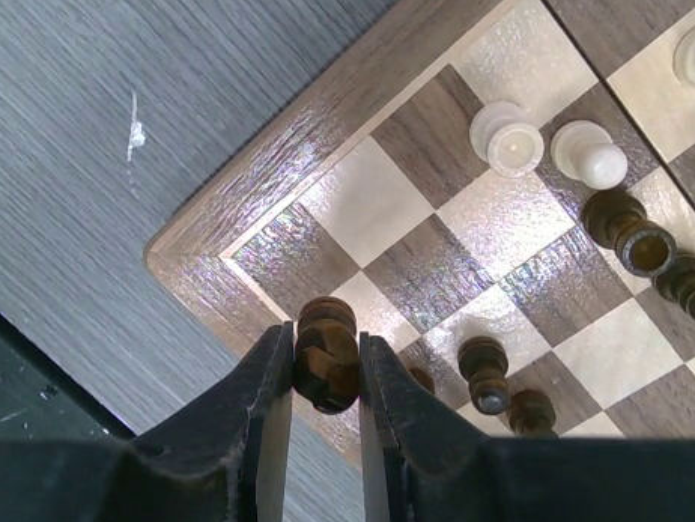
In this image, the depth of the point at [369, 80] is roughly 16.6 cm.
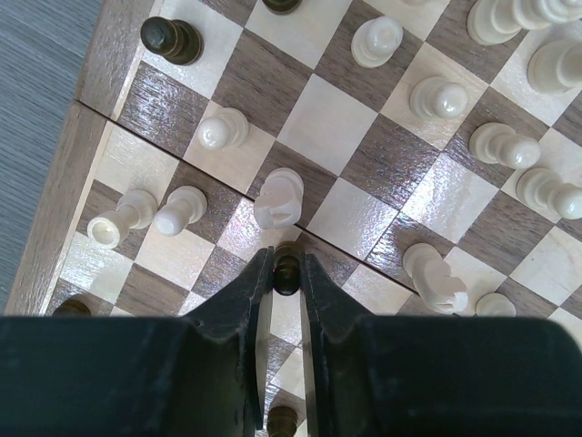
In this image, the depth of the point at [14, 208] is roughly 19.4 cm.
